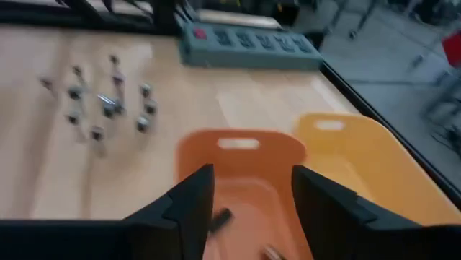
The grey power strip at (217, 45) is positioned to the gripper's left.
The approach depth from the fingertips to the darker orange bin at (252, 168) is about 156 millimeters.
In the pointing direction, the distance still to close between the jaws and the grey power strip at (217, 45) is 392 millimeters.
